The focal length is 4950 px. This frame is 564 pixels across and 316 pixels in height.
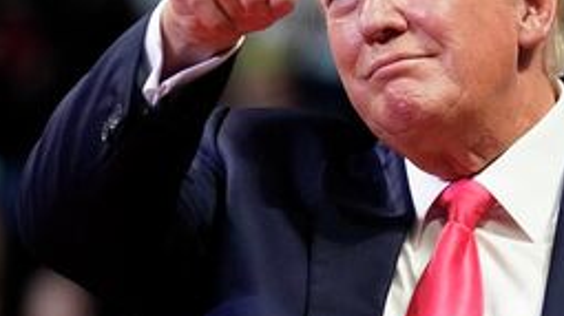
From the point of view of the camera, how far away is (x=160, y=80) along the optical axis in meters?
4.90

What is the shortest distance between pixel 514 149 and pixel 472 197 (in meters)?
0.09

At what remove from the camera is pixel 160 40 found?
4912mm

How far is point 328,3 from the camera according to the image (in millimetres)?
5095

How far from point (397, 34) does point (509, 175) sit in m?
0.35

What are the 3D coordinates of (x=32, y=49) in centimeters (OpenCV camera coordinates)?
(-88, -38, 1749)

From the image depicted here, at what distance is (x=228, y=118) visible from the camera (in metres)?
5.35

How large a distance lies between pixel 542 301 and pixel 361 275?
0.19 meters

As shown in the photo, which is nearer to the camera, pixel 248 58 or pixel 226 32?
pixel 226 32

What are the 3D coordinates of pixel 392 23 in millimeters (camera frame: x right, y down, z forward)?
(110, -135, 4948)

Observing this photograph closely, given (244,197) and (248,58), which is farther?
(248,58)

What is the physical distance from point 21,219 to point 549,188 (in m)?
0.61

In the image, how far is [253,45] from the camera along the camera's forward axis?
54.9 feet

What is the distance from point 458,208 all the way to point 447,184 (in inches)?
2.3

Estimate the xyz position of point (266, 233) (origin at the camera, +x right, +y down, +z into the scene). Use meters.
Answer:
(-0.02, 0.08, 5.19)

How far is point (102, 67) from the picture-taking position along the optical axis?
494 cm

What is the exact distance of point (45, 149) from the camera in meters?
4.96

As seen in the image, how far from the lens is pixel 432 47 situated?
5.00 m

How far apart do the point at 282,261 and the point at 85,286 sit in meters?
0.23

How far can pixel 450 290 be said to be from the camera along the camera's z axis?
16.8 feet
